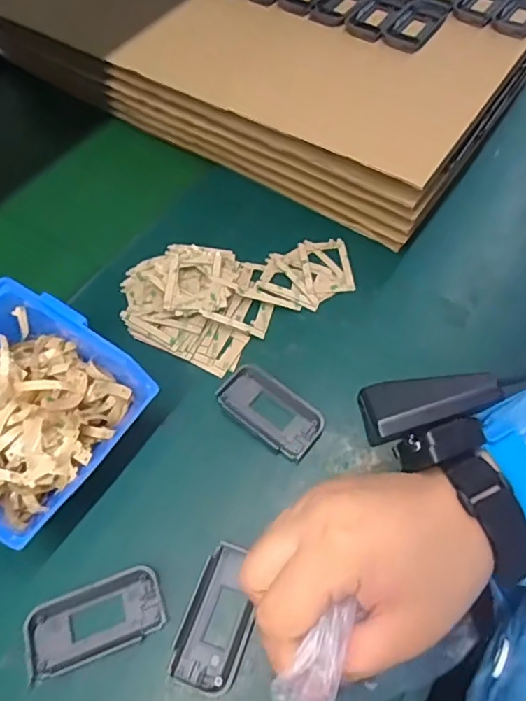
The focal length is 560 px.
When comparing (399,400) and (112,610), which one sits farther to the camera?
(112,610)

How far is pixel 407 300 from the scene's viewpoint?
0.434 meters

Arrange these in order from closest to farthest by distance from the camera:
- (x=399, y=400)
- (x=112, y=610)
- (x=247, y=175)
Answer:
(x=399, y=400), (x=112, y=610), (x=247, y=175)

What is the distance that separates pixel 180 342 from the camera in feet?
1.396

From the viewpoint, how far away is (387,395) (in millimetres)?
283

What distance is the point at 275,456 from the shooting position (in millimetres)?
383

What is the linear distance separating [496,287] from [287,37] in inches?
12.46

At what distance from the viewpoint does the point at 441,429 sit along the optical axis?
0.885ft

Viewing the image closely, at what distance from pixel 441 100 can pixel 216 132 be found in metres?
0.210

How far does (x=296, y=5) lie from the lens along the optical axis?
519 millimetres

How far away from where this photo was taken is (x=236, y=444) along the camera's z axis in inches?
15.31

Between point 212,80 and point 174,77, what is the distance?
3.9cm

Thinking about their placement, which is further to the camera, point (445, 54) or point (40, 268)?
point (40, 268)

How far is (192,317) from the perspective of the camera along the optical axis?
429mm

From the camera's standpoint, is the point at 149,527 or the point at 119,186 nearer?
the point at 149,527

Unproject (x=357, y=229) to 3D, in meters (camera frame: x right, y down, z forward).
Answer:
(0.082, -0.106, 0.471)

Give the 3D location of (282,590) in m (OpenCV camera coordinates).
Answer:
(0.009, 0.101, 0.243)

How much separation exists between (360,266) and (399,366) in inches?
3.76

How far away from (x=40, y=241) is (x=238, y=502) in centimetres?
32.2

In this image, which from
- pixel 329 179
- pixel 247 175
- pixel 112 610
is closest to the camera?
pixel 112 610

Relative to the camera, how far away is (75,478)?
1.157 feet

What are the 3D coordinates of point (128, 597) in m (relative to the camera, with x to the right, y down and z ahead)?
(-0.078, 0.146, 0.346)

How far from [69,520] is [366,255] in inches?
11.69
